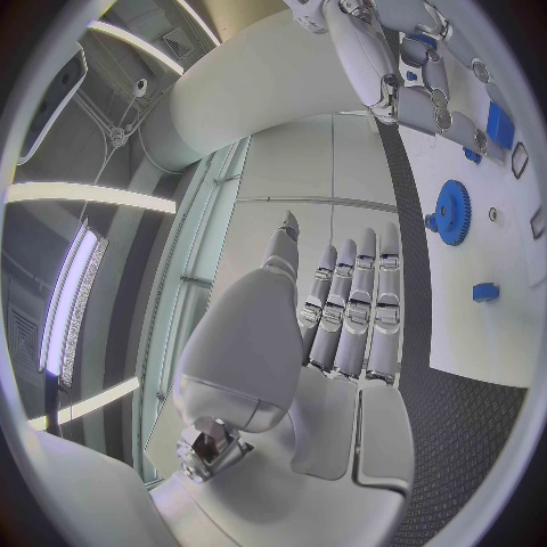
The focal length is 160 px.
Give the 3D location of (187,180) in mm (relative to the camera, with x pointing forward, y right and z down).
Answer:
(1686, -1148, -979)

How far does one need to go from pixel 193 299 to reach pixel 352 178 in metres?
1.908

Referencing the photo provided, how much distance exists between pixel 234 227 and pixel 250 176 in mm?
532

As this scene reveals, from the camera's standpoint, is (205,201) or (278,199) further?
(205,201)

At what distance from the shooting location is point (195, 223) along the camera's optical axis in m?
1.805

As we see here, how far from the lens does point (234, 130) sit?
1.505 metres

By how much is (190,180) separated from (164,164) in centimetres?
50.1

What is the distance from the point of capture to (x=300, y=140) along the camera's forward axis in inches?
57.67

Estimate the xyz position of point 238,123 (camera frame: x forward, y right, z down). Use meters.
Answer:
(1.441, -0.430, -1.395)

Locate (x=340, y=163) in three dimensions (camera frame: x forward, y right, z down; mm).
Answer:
(1214, 585, -816)

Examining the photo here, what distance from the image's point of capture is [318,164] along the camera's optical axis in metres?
1.299

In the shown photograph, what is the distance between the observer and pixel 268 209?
142.3 cm

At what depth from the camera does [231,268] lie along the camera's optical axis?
56.19 inches

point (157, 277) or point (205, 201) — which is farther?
point (205, 201)

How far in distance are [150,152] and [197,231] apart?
1095 millimetres

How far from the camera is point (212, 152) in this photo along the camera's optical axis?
1694 millimetres

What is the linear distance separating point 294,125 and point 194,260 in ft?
5.914

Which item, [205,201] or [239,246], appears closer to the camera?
[239,246]

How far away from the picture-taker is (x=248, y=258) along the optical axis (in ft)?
4.511

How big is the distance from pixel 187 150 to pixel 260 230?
54.09 inches

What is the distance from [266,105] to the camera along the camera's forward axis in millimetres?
1259
